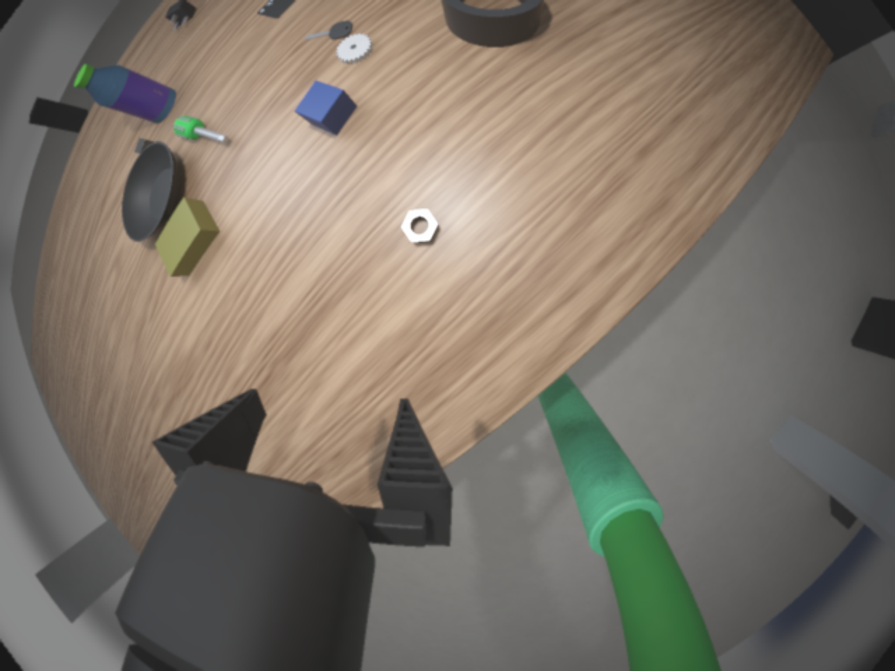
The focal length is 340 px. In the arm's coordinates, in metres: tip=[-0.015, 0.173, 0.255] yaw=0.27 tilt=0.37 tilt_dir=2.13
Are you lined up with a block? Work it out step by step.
Block: pixel (186, 236)
Going straight down, the gripper lands at: (413, 335)
Error right in the picture ≈ -0.249 m
Error up in the picture ≈ 0.102 m
Picture right, in the arm's axes = (cos(yaw), sin(yaw)) = (cos(0.27), sin(0.27)) = (0.964, 0.267)
Picture up, in the arm's axes = (-sin(yaw), cos(yaw)) = (-0.267, 0.964)
Move = error right * picture right + error up * picture up = -0.249 * (0.964, 0.267) + 0.102 * (-0.267, 0.964) = (-0.267, 0.032) m
New position = tip + move = (-0.015, 0.173) + (-0.267, 0.032) = (-0.282, 0.205) m
Length of the move = sqrt((-0.267)^2 + 0.032^2) = 0.269 m
Lined up (within 0.02 m)? 0.269 >= 0.02, so no
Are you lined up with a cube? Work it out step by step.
Cube: pixel (326, 106)
Going straight down, the gripper lands at: (413, 335)
Error right in the picture ≈ -0.074 m
Error up in the picture ≈ 0.204 m
Picture right, in the arm's axes = (cos(yaw), sin(yaw)) = (cos(0.27), sin(0.27)) = (0.964, 0.267)
Picture up, in the arm's axes = (-sin(yaw), cos(yaw)) = (-0.267, 0.964)
Move = error right * picture right + error up * picture up = -0.074 * (0.964, 0.267) + 0.204 * (-0.267, 0.964) = (-0.126, 0.177) m
New position = tip + move = (-0.015, 0.173) + (-0.126, 0.177) = (-0.141, 0.350) m
Length of the move = sqrt((-0.126)^2 + 0.177^2) = 0.217 m
Lined up (within 0.02 m)? 0.217 >= 0.02, so no
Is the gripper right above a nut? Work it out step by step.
Nut: pixel (413, 220)
Going straight down, the gripper lands at: (413, 335)
Error right in the picture ≈ 0.000 m
Error up in the picture ≈ 0.098 m
Picture right, in the arm's axes = (cos(yaw), sin(yaw)) = (cos(0.27), sin(0.27)) = (0.964, 0.267)
Picture up, in the arm's axes = (-sin(yaw), cos(yaw)) = (-0.267, 0.964)
Move = error right * picture right + error up * picture up = 0.000 * (0.964, 0.267) + 0.098 * (-0.267, 0.964) = (-0.026, 0.094) m
New position = tip + move = (-0.015, 0.173) + (-0.026, 0.094) = (-0.041, 0.267) m
Length of the move = sqrt((-0.026)^2 + 0.094^2) = 0.098 m
Lined up (within 0.02 m)? 0.098 >= 0.02, so no
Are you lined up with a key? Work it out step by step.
Key: pixel (334, 31)
Going straight down, the gripper lands at: (413, 335)
Error right in the picture ≈ -0.098 m
Error up in the picture ≈ 0.330 m
Picture right, in the arm's axes = (cos(yaw), sin(yaw)) = (cos(0.27), sin(0.27)) = (0.964, 0.267)
Picture up, in the arm's axes = (-sin(yaw), cos(yaw)) = (-0.267, 0.964)
Move = error right * picture right + error up * picture up = -0.098 * (0.964, 0.267) + 0.330 * (-0.267, 0.964) = (-0.183, 0.292) m
New position = tip + move = (-0.015, 0.173) + (-0.183, 0.292) = (-0.198, 0.465) m
Length of the move = sqrt((-0.183)^2 + 0.292^2) = 0.345 m
Lined up (within 0.02 m)? 0.345 >= 0.02, so no
